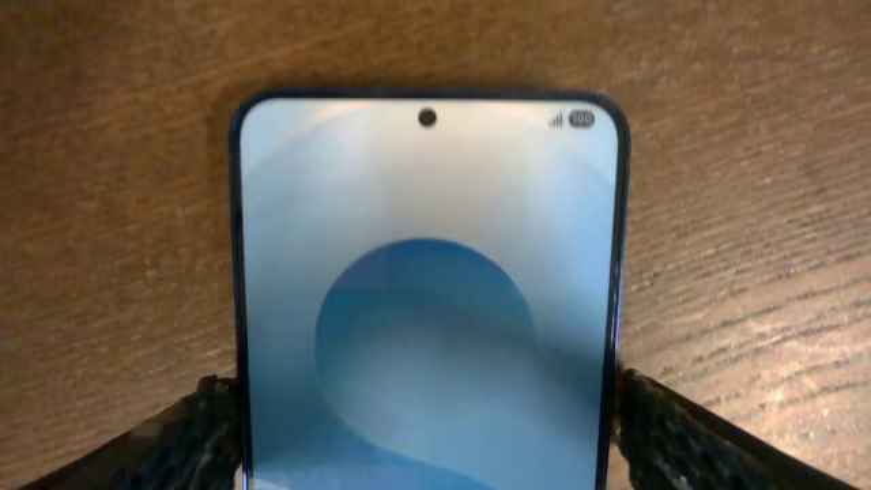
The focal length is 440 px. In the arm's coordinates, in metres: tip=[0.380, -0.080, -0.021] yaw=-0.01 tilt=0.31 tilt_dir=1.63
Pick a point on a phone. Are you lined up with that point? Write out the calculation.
Phone: pixel (429, 300)
Spot straight below the gripper: (431, 402)
Error right in the image ≈ 0.000 m
Error up in the image ≈ 0.025 m
Image right, in the arm's axes = (cos(yaw), sin(yaw)) = (cos(-0.01), sin(-0.01)) = (1.000, -0.010)
Image up, in the arm's axes = (-sin(yaw), cos(yaw)) = (0.010, 1.000)
Move = error right × image right + error up × image up = 0.000 × (1.000, -0.010) + 0.025 × (0.010, 1.000) = (0.000, 0.025) m
New position = tip + move = (0.380, -0.080) + (0.000, 0.025) = (0.380, -0.055) m
Length of the move = √(0.000² + 0.025²) = 0.025 m
Lined up (within 0.02 m)? 0.025 ≥ 0.02, so no
